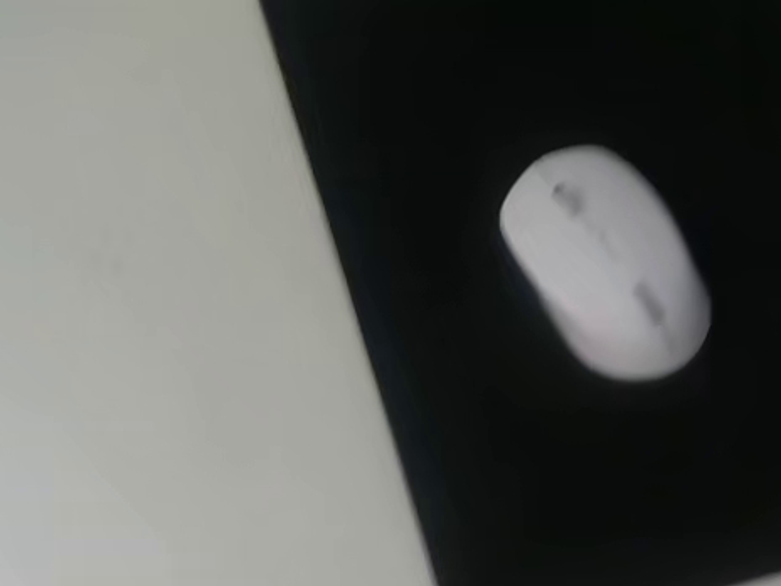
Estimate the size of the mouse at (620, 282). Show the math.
Real size ≈ 10.5 cm
Edges: (543, 157), (675, 371)
Size in pixels = √((675 - 543)² + (371 - 157)²) = 251 px
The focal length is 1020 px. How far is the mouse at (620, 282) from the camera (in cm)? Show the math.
Depth = focal length · real size / size in pixels = 1020 · 10.5 / 251 = 42.7 cm
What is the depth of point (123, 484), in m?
0.429
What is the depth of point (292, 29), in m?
0.442
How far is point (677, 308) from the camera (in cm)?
41.1
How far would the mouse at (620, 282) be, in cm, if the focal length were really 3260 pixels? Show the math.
Depth = focal length · real size / size in pixels = 3260 · 10.5 / 251 = 136.4 cm
